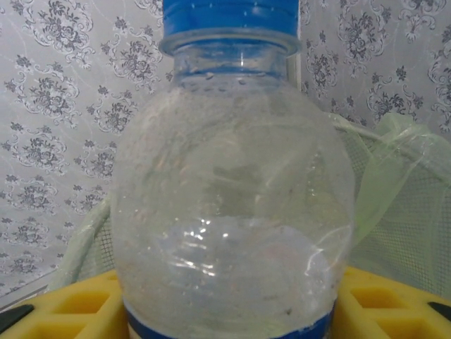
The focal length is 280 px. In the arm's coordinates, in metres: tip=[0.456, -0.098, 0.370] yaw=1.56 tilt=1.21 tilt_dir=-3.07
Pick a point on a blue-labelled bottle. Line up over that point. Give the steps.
Blue-labelled bottle: at (232, 207)
Going straight down, the gripper lands at: (229, 274)
Error right in the picture ≈ 0.010 m
Error up in the picture ≈ -0.004 m
Picture right, in the arm's axes = (cos(yaw), sin(yaw)) = (cos(1.56), sin(1.56)) = (0.011, 1.000)
Picture up, in the arm's axes = (-sin(yaw), cos(yaw)) = (-1.000, 0.011)
Move = error right × picture right + error up × picture up = 0.010 × (0.011, 1.000) + (-0.004) × (-1.000, 0.011) = (0.004, 0.010) m
Target = tip + move = (0.456, -0.098) + (0.004, 0.010) = (0.460, -0.088) m
Distance to move = √(0.004² + 0.010²) = 0.011 m
Lined up to begin with (within 0.02 m)? 0.011 < 0.02, so yes
